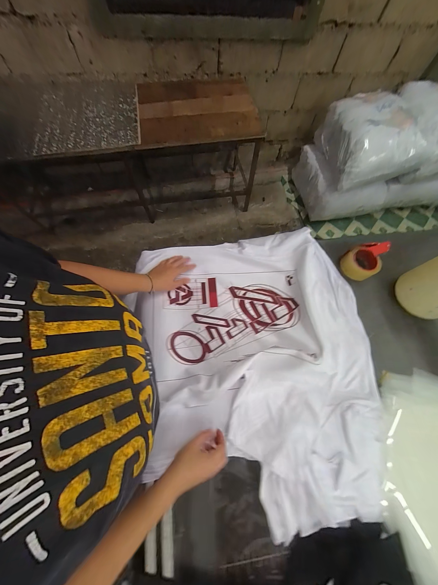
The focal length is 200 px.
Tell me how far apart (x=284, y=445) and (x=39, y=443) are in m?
0.483

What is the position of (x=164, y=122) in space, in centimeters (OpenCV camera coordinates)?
(-32.0, -100.0, 118.8)

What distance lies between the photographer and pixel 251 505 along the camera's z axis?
0.458 m

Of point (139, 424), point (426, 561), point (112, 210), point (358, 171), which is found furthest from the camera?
point (112, 210)

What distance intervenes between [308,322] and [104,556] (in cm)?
58.8

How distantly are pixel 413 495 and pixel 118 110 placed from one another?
194.7 cm

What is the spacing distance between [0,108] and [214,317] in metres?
1.668

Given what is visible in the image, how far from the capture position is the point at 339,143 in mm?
1511

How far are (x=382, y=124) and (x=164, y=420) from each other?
196.0cm

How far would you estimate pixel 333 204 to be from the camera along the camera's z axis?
1570mm

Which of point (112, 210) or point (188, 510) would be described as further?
point (112, 210)

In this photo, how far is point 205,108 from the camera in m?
1.210

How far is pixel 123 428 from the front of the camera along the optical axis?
0.755 ft

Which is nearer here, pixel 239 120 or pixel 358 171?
pixel 239 120

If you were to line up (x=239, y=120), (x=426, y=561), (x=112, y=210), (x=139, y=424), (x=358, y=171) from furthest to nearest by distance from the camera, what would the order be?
(x=112, y=210)
(x=358, y=171)
(x=239, y=120)
(x=426, y=561)
(x=139, y=424)

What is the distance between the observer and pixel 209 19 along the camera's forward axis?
1.042 metres

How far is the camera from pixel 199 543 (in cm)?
43.5

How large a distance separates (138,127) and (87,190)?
0.881 m

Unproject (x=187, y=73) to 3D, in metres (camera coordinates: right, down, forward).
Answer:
(-0.207, -1.420, 1.308)

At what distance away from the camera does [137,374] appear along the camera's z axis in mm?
293

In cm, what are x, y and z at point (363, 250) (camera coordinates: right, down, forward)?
(48.0, -14.0, 67.2)

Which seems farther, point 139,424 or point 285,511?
point 285,511

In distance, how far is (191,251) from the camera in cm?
67.0
